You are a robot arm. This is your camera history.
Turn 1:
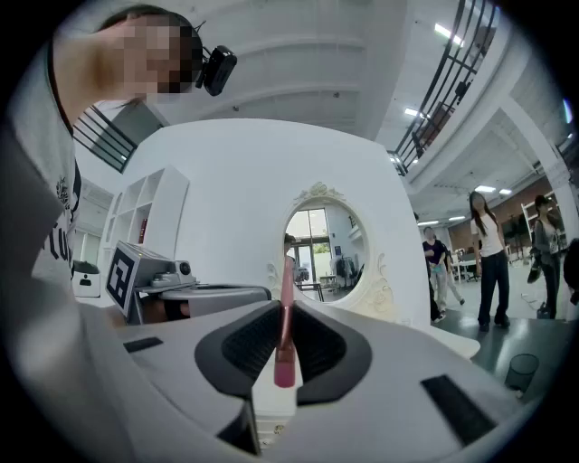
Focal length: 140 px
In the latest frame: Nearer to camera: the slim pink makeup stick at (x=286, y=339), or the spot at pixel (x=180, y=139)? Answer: The slim pink makeup stick at (x=286, y=339).
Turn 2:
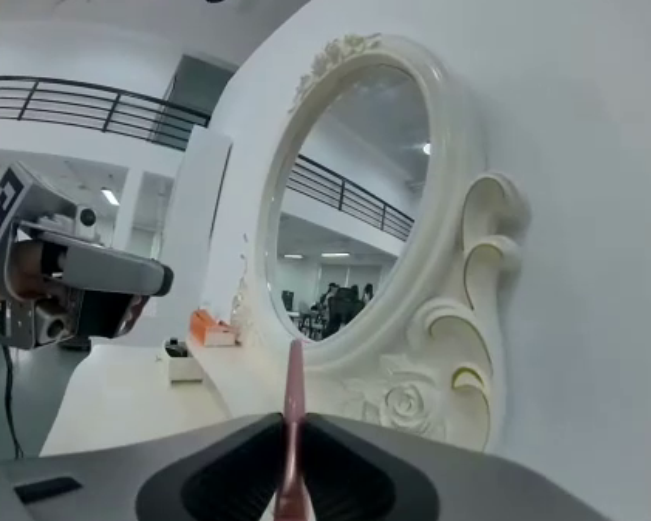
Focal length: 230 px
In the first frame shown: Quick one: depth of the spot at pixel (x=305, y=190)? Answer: 29.9 inches.
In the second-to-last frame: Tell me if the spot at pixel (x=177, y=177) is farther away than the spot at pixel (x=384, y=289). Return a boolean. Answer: True
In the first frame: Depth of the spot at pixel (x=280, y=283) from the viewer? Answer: 26.1 inches.
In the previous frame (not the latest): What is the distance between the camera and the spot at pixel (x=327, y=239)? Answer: 29.7 inches.
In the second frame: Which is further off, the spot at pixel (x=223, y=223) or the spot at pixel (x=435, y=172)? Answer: The spot at pixel (x=223, y=223).
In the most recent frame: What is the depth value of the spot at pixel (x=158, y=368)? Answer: 19.0 inches.
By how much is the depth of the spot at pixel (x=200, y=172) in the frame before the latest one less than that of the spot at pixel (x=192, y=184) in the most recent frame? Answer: 8.5 inches.
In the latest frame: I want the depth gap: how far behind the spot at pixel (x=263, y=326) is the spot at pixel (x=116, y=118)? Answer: 73.0 inches.
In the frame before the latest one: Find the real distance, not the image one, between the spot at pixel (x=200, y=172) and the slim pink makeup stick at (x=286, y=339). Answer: 52.2 inches.
